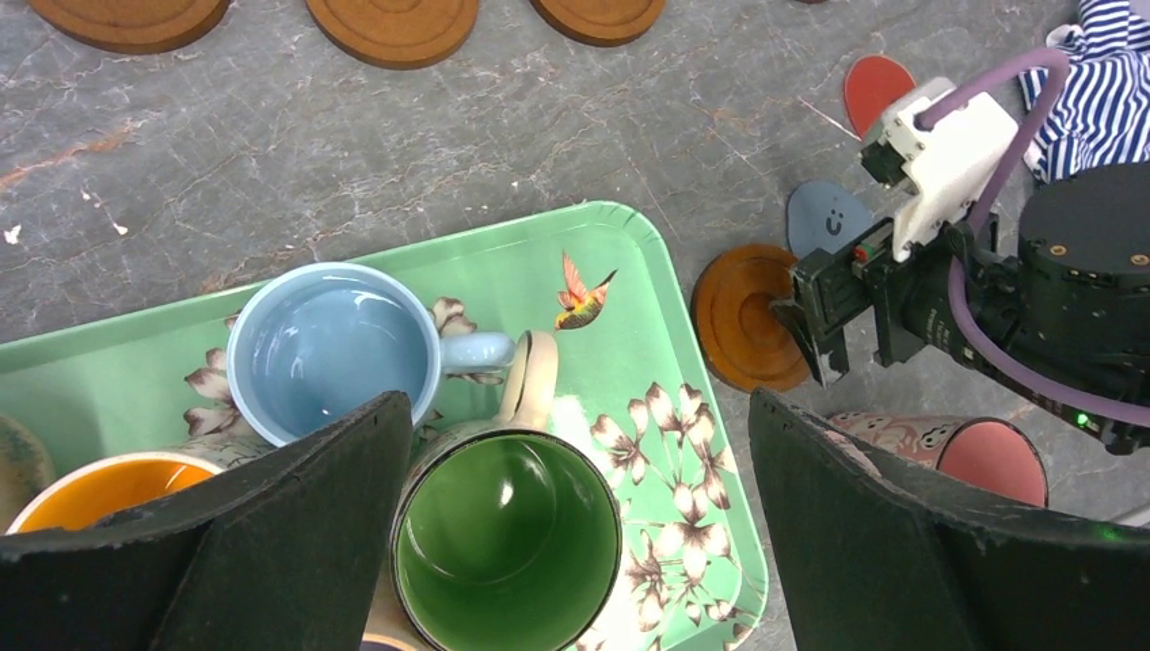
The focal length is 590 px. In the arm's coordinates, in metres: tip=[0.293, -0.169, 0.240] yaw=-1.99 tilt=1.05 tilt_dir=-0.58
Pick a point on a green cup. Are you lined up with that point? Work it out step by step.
Green cup: at (505, 532)
Where the gripper would land if lowered straight down: (494, 408)
Gap right in the image ~ 0.015 m
Gap up in the image ~ -0.073 m
Image right, in the arm's axes = (cos(yaw), sin(yaw)) = (cos(-1.99), sin(-1.99)) = (-0.407, -0.913)
Image up, in the arm's axes = (-sin(yaw), cos(yaw)) = (0.913, -0.407)
Move = gap right * image right + gap up * image up = 0.015 * (-0.407, -0.913) + (-0.073) * (0.913, -0.407) = (-0.073, 0.016) m
Goal = tip + move = (0.293, -0.169) + (-0.073, 0.016) = (0.220, -0.153) m
Distance to move = sqrt((-0.073)**2 + 0.016**2) = 0.075 m
Lined up (within 0.02 m)? 0.075 >= 0.02, so no
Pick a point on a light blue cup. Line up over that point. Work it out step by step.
Light blue cup: at (332, 342)
Where the gripper would land if lowered straight down: (494, 408)
Gap right in the image ~ -0.087 m
Gap up in the image ~ 0.038 m
Image right, in the arm's axes = (cos(yaw), sin(yaw)) = (cos(-1.99), sin(-1.99)) = (-0.407, -0.913)
Image up, in the arm's axes = (-sin(yaw), cos(yaw)) = (0.913, -0.407)
Move = gap right * image right + gap up * image up = -0.087 * (-0.407, -0.913) + 0.038 * (0.913, -0.407) = (0.070, 0.064) m
Goal = tip + move = (0.293, -0.169) + (0.070, 0.064) = (0.363, -0.105) m
Distance to move = sqrt(0.070**2 + 0.064**2) = 0.095 m
Lined up to begin with (within 0.02 m)? 0.095 >= 0.02, so no
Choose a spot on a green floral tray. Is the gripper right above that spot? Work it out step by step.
Green floral tray: at (102, 379)
Where the gripper would land if lowered straight down: (494, 408)
Gap right in the image ~ -0.201 m
Gap up in the image ~ 0.016 m
Image right, in the arm's axes = (cos(yaw), sin(yaw)) = (cos(-1.99), sin(-1.99)) = (-0.407, -0.913)
Image up, in the arm's axes = (-sin(yaw), cos(yaw)) = (0.913, -0.407)
Move = gap right * image right + gap up * image up = -0.201 * (-0.407, -0.913) + 0.016 * (0.913, -0.407) = (0.096, 0.177) m
Goal = tip + move = (0.293, -0.169) + (0.096, 0.177) = (0.389, 0.008) m
Distance to move = sqrt(0.096**2 + 0.177**2) = 0.201 m
Lined up (within 0.02 m)? 0.201 >= 0.02, so no
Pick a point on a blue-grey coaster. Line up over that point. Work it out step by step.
Blue-grey coaster: at (827, 216)
Where the gripper would land if lowered straight down: (494, 408)
Gap right in the image ~ 0.267 m
Gap up in the image ~ 0.151 m
Image right, in the arm's axes = (cos(yaw), sin(yaw)) = (cos(-1.99), sin(-1.99)) = (-0.407, -0.913)
Image up, in the arm's axes = (-sin(yaw), cos(yaw)) = (0.913, -0.407)
Move = gap right * image right + gap up * image up = 0.267 * (-0.407, -0.913) + 0.151 * (0.913, -0.407) = (0.029, -0.305) m
Goal = tip + move = (0.293, -0.169) + (0.029, -0.305) = (0.322, -0.474) m
Distance to move = sqrt(0.029**2 + (-0.305)**2) = 0.306 m
Lined up to begin with (within 0.02 m)? 0.306 >= 0.02, so no
